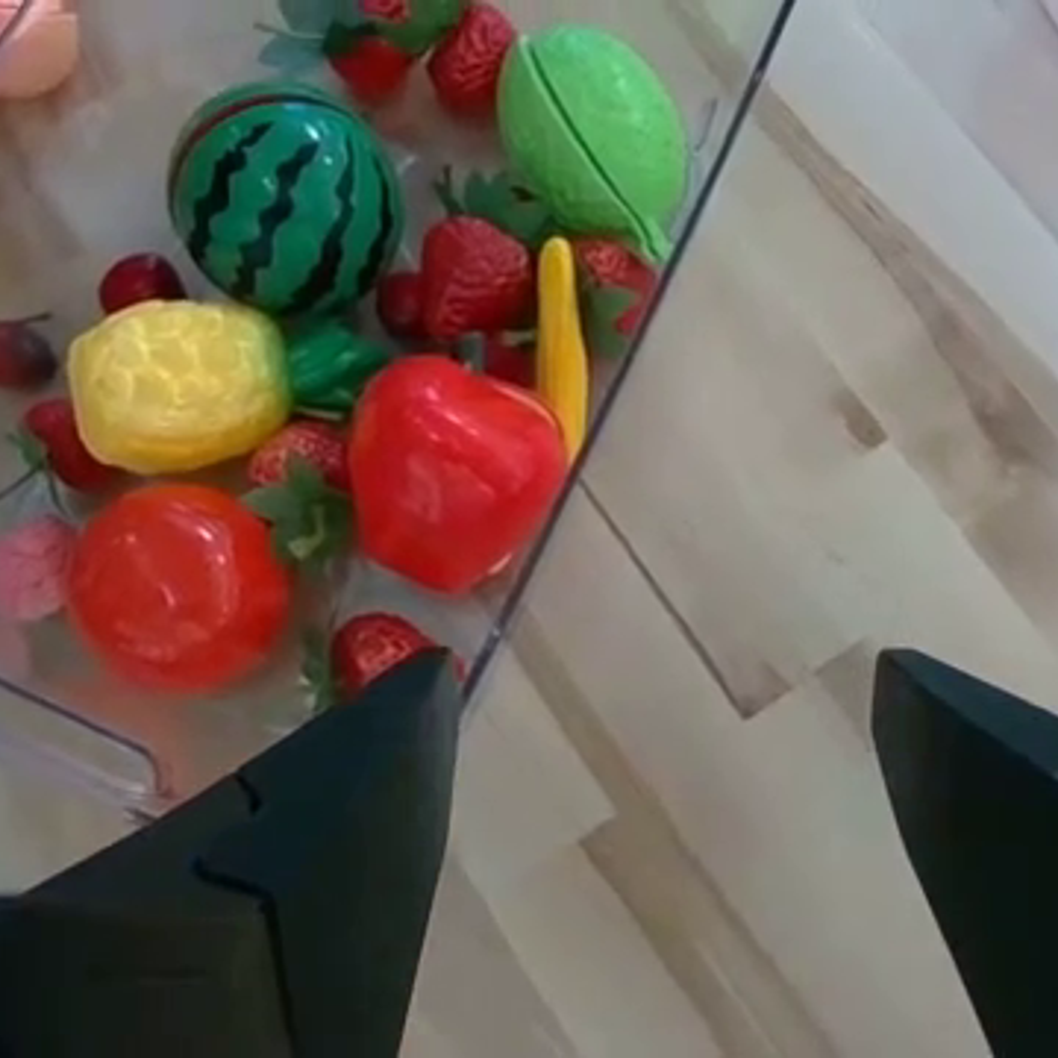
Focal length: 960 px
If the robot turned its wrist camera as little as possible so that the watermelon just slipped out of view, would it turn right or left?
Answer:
right
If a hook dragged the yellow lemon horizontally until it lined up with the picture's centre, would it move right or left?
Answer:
right
